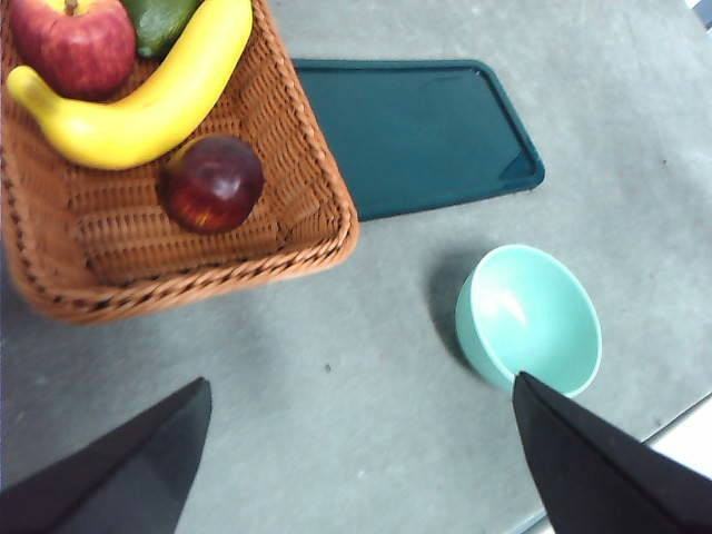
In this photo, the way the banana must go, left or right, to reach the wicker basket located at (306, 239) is right.
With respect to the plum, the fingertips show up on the right side of the frame.
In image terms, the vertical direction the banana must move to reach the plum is down.
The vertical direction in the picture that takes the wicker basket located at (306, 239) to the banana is up.
